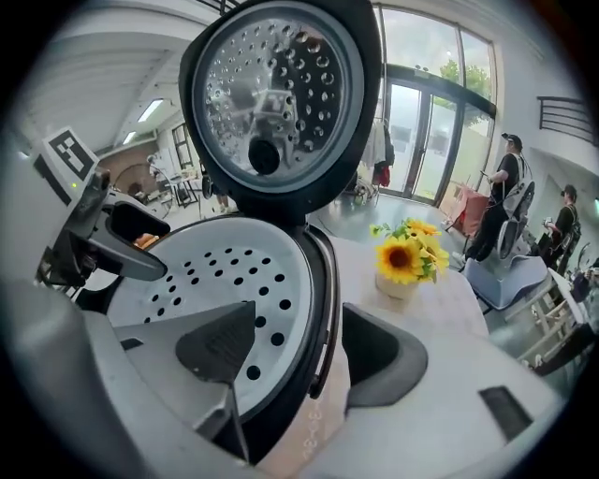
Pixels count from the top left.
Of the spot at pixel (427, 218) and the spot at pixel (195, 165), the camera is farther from the spot at pixel (195, 165).
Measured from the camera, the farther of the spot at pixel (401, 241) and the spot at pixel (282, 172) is the spot at pixel (401, 241).
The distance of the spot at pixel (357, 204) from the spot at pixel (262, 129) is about 2.60 metres.
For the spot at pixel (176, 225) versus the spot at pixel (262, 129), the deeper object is the spot at pixel (176, 225).
